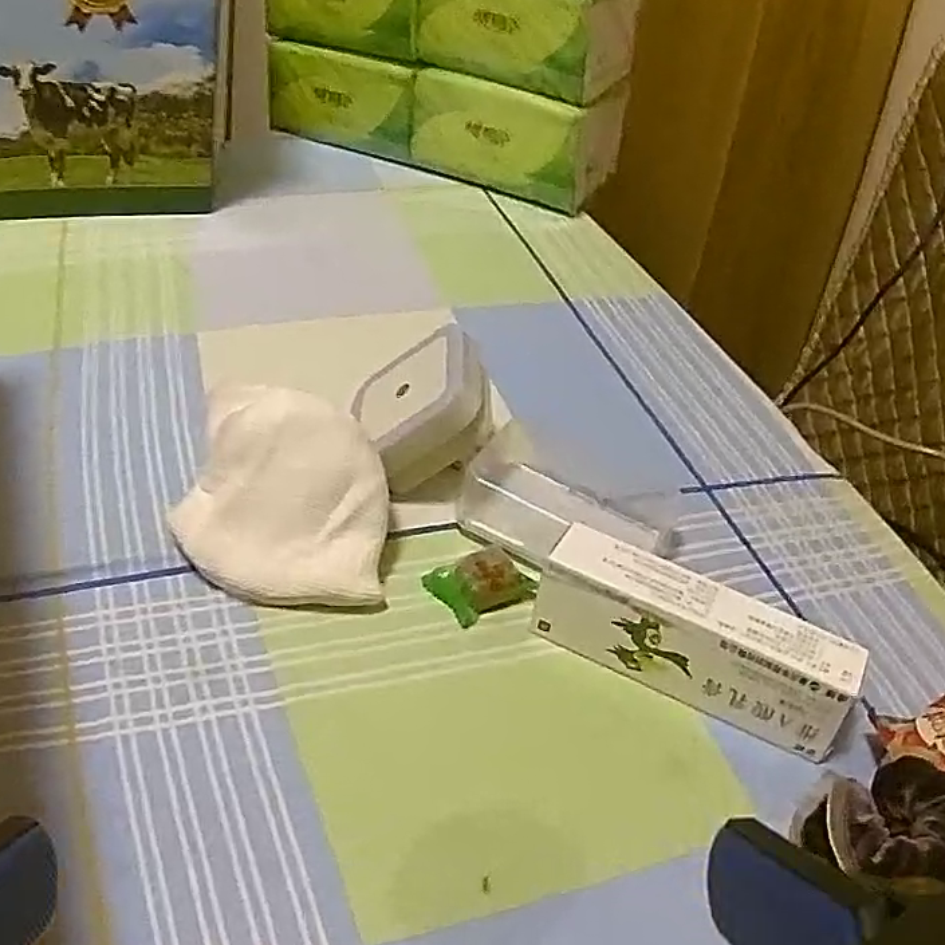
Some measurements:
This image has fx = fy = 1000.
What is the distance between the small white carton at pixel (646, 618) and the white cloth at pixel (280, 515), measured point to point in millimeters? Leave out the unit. 144
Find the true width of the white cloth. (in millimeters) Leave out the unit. 77
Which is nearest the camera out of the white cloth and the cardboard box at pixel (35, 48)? white cloth
